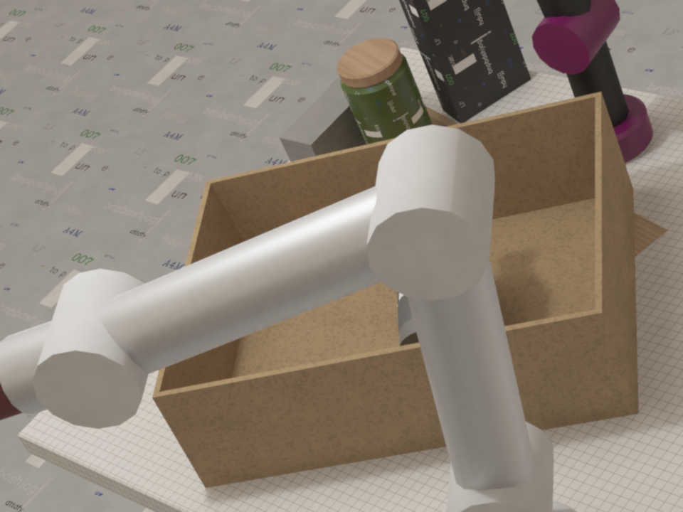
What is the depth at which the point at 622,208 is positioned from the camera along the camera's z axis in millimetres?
1700

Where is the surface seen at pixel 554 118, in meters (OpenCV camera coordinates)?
(0.199, -0.129, 1.737)

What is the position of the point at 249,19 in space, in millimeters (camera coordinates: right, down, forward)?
(-181, -465, 3652)

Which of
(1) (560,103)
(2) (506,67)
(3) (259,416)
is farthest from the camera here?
(2) (506,67)

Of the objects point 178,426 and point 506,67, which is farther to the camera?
point 506,67

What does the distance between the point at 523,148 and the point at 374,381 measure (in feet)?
1.042

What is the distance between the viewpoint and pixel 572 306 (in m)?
1.691

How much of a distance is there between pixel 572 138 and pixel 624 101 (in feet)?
0.311

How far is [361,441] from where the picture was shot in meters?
1.624

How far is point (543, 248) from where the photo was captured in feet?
5.794

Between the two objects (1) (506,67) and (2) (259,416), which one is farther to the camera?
(1) (506,67)

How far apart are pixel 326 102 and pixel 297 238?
746 millimetres

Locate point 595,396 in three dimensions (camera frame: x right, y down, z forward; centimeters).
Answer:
(21.3, 11.8, 155.8)

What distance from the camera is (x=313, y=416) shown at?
1609mm

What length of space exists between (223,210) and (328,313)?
0.498 feet

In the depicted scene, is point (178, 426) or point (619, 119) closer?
point (178, 426)

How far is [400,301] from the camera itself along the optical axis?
1.607 metres

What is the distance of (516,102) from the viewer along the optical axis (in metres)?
1.964

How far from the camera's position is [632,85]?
10.002ft

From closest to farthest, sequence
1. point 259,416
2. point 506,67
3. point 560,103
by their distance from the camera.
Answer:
1. point 259,416
2. point 560,103
3. point 506,67

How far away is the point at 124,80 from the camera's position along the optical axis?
143.51 inches

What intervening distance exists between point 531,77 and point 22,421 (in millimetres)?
1278
